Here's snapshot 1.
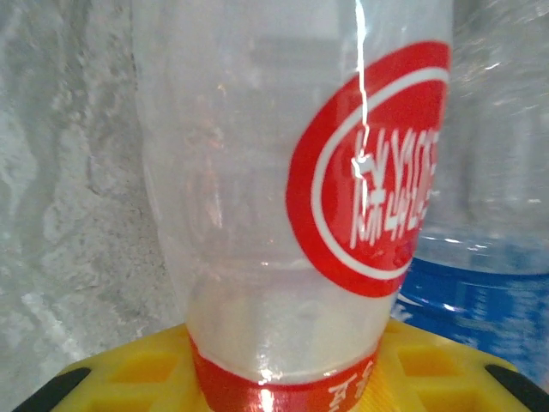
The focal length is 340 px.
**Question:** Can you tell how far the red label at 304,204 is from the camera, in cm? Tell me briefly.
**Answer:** That's 5.3cm.

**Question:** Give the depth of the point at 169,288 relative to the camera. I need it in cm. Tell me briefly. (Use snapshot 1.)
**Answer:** About 13.1cm.

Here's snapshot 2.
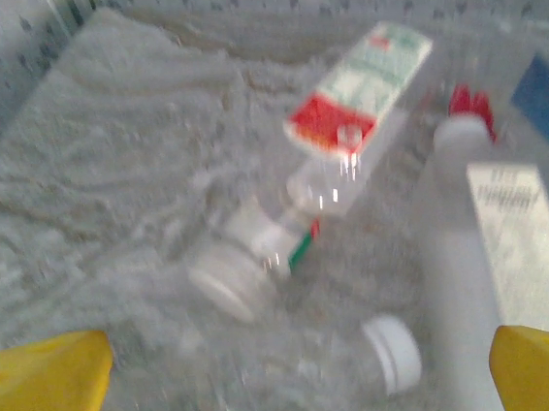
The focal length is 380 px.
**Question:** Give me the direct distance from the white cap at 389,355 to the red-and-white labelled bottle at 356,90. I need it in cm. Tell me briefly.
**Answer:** 13.7cm or so.

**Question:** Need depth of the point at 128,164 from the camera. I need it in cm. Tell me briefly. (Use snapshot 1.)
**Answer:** Around 11.9cm.

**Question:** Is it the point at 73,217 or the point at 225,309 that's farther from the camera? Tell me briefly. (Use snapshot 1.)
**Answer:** Looks like the point at 73,217.

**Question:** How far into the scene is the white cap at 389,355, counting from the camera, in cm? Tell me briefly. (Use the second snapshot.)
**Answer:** Looks like 15.6cm.

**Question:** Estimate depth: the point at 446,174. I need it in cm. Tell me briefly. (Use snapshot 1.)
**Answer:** I'd say 16.6cm.

